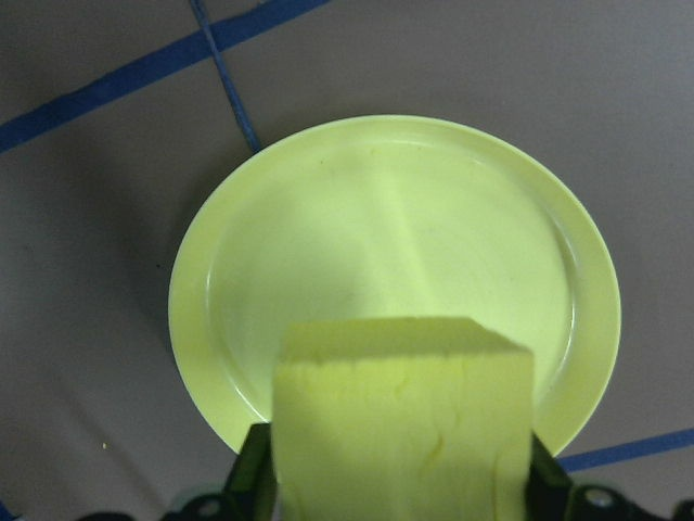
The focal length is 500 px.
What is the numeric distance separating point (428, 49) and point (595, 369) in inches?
6.16

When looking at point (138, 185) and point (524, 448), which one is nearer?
point (524, 448)

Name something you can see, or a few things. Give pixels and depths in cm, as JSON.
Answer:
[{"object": "yellow plate", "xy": [390, 207], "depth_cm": 21.3}, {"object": "pale yellow block", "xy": [403, 417], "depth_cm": 12.1}]

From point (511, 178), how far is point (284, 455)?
5.55 inches

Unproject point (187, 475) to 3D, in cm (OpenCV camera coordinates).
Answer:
(-9.2, 12.1, 28.1)

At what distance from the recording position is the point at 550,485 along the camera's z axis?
0.377ft

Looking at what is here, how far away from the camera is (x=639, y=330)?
0.753ft

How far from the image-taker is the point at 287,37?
19.7 centimetres

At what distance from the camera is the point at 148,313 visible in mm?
245

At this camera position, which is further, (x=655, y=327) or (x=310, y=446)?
(x=655, y=327)

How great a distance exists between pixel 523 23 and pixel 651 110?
0.201 feet

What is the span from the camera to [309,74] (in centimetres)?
20.1

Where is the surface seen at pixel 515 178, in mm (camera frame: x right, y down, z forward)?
(67, -33, 204)

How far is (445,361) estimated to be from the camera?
0.120m

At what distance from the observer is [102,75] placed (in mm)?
207

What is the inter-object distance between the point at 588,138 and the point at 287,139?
0.121 meters

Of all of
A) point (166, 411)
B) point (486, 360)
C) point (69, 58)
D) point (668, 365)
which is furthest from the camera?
point (166, 411)

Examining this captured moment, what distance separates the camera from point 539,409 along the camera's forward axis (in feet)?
0.779
